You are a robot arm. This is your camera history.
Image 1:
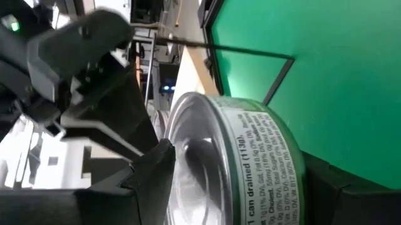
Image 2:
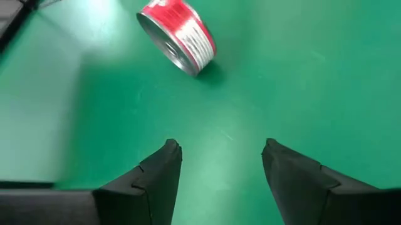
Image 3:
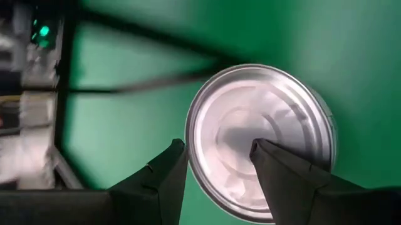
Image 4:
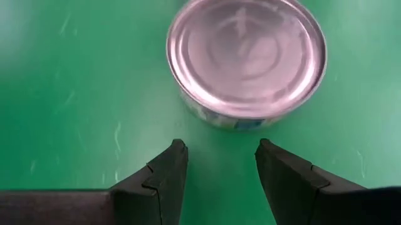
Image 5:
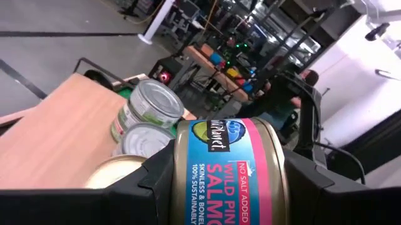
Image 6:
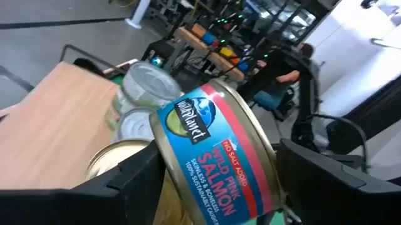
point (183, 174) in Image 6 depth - 8.8 centimetres.
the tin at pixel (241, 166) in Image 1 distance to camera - 6.6 centimetres.
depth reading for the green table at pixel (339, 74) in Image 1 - 20.9 centimetres.
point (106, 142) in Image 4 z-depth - 12.5 centimetres.
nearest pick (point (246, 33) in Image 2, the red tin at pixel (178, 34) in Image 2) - The red tin at pixel (178, 34) in Image 2.
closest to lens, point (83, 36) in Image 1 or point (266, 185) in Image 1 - Point (266, 185) in Image 1.
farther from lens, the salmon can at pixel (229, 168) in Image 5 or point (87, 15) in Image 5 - Point (87, 15) in Image 5.
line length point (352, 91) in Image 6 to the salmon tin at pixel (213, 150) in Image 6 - 382.6 centimetres.
